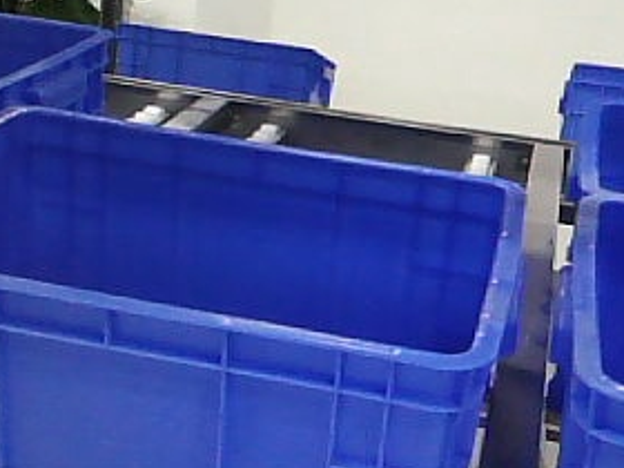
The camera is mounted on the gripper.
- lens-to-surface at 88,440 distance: 63.4 cm
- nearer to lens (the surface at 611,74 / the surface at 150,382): the surface at 150,382
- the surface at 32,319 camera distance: 61.1 cm
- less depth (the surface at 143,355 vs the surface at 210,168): the surface at 143,355
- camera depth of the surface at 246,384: 59.4 cm
